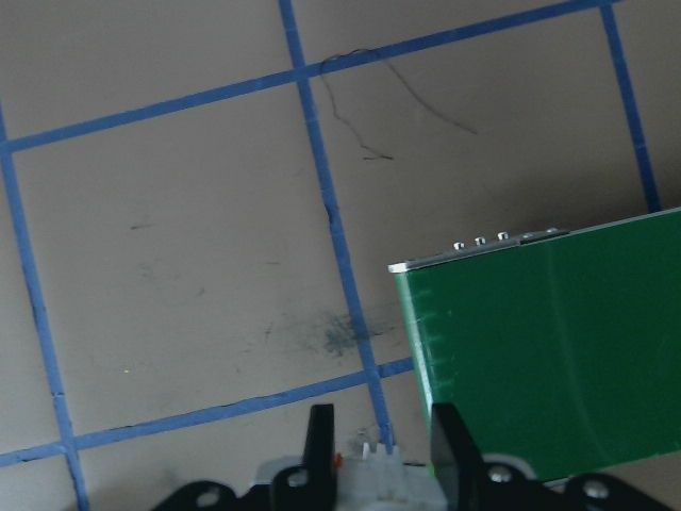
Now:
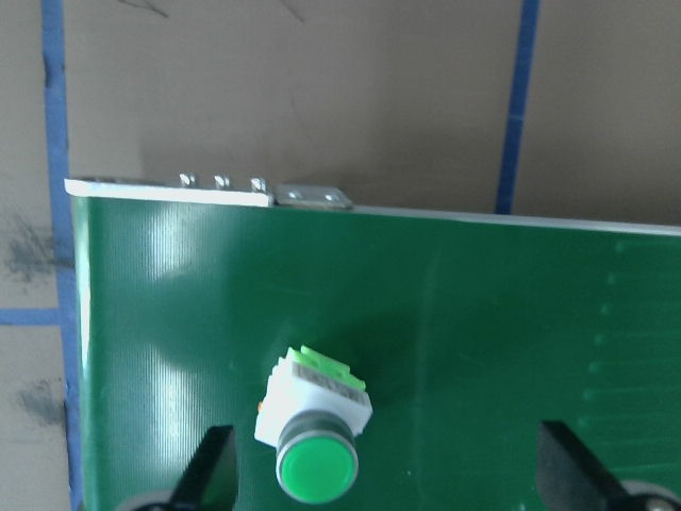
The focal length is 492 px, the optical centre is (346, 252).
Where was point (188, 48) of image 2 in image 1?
[409, 173]
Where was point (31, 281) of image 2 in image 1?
[342, 355]
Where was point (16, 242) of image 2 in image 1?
[328, 330]
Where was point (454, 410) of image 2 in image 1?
out of view
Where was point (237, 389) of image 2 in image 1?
[529, 376]
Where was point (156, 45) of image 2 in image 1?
[389, 177]
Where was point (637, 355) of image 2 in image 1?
out of view
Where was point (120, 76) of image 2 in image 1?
[372, 203]
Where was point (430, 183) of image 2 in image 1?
[594, 209]
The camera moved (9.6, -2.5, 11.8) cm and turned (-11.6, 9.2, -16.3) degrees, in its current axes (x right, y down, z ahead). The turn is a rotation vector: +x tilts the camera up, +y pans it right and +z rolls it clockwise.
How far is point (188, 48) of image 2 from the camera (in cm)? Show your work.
In image 1: (409, 173)
Lens distortion: small
Corrected for the turn = (409, 173) rotated by (11.6, -9.2, 16.3) degrees = (367, 80)
Shift in x = 367 - 188 = 179 px
Pixels from centre = 367 - 346 = 21 px
Depth = (focal length · move right - pixels from centre · move ahead) / shift = (492 · 9.6 - 21 · 11.8) / 179 = (4723.2 - 247.8) / 179 = 4475.4 / 179 = 25.0 cm
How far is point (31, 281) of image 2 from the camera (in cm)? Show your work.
In image 1: (342, 355)
Lens distortion: small
Corrected for the turn = (342, 355) rotated by (11.6, -9.2, 16.3) degrees = (249, 240)
Shift in x = 249 - 31 = 218 px
Pixels from centre = 249 - 346 = -97 px
Depth = (focal length · move right - pixels from centre · move ahead) / shift = (492 · 9.6 - (-97) · 11.8) / 218 = (4723.2 - (-1144.6)) / 218 = 5867.8 / 218 = 26.9 cm
